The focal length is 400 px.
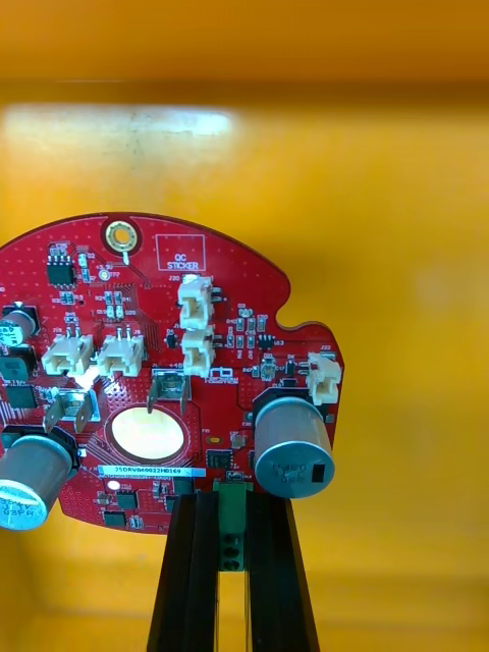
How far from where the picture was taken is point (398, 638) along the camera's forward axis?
0.712ft

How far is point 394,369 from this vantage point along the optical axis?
0.162 meters

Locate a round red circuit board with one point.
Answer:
(153,357)

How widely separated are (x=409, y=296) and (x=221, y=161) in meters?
0.085

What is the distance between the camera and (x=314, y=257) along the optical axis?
147 mm

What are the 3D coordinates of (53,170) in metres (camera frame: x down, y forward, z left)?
(-0.051, 0.138, 0.063)

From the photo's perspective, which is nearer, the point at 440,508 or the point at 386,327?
the point at 386,327

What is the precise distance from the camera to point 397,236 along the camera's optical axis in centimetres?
14.3

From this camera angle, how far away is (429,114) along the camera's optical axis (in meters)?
0.128

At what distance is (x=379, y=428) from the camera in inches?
6.80

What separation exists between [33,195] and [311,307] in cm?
11.0

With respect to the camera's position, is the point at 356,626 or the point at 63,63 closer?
the point at 63,63

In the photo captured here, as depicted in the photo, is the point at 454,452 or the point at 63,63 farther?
the point at 454,452

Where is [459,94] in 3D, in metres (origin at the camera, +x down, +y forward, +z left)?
(-0.070, 0.125, -0.071)

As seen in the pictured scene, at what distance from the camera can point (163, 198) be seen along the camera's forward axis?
0.462 ft

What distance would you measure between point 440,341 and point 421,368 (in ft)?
0.043

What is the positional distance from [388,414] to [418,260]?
0.067 m

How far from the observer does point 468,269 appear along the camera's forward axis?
146mm
